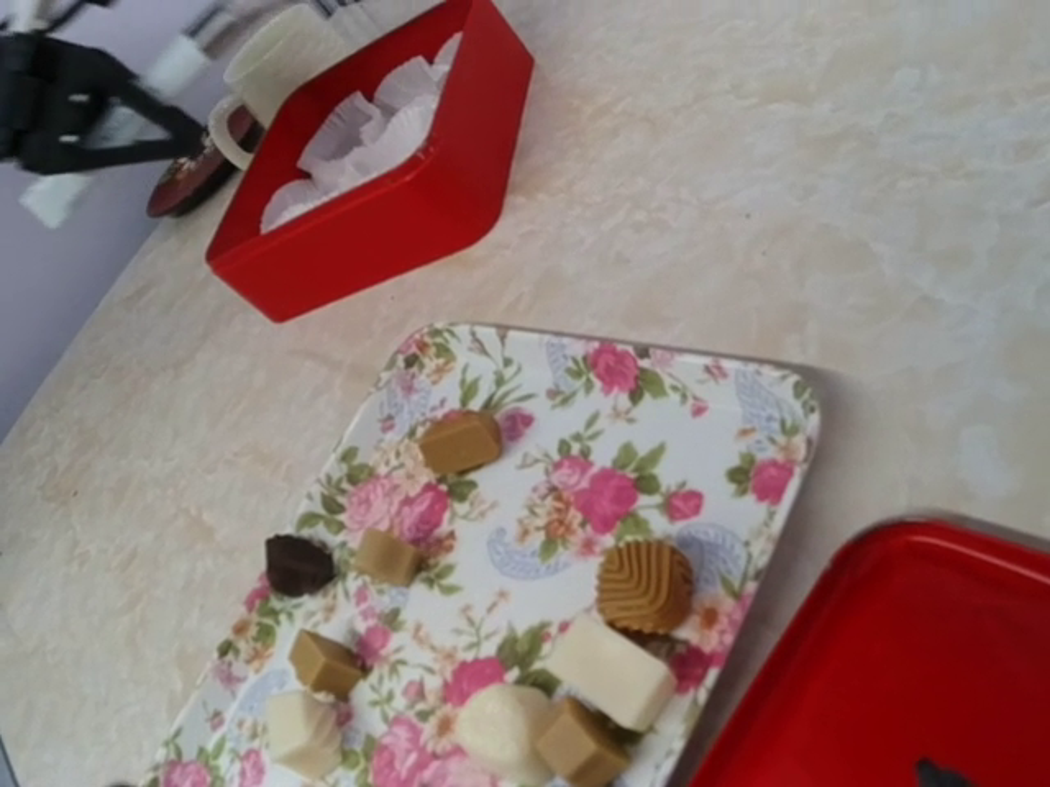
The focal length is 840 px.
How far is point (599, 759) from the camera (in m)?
0.217
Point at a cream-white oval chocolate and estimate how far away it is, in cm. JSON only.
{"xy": [501, 722], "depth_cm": 24.2}
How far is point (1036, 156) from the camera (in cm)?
26.5
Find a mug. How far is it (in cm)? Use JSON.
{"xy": [297, 45], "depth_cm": 59.8}
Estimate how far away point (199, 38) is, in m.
0.394
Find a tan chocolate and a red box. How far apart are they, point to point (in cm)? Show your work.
Tan chocolate: at (465, 441), depth ≈ 32.5 cm
Red box: at (435, 205), depth ≈ 41.6 cm
Difference in the image plane ≈ 11.6 cm
Depth difference = 41.6 - 32.5 = 9.1 cm
Total distance = √(difference in the image plane² + depth difference²) = √(11.6² + 9.1²) = 14.7 cm
